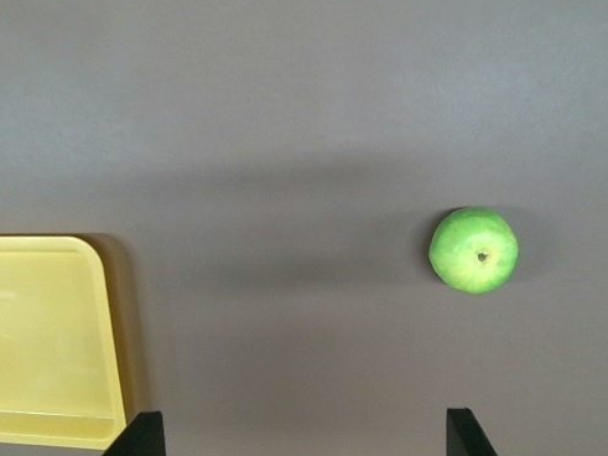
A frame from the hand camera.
camera to the spot at pixel x=478, y=428 distance pls
Depth: 12.8cm.
Which is the more faraway one, the spot at pixel x=528, y=298 or the spot at pixel x=16, y=378?
Looks like the spot at pixel x=16, y=378.
Are the camera and the spot at pixel x=317, y=296 separated by more than 100cm? Reply YES or NO.
NO
Which lies at a shorter distance from the camera: the spot at pixel x=321, y=133 or the spot at pixel x=468, y=248?
The spot at pixel x=468, y=248 sits closer.
At what distance from the camera does the spot at pixel x=330, y=316 appear?
The spot at pixel x=330, y=316 sits about 51.4cm away.
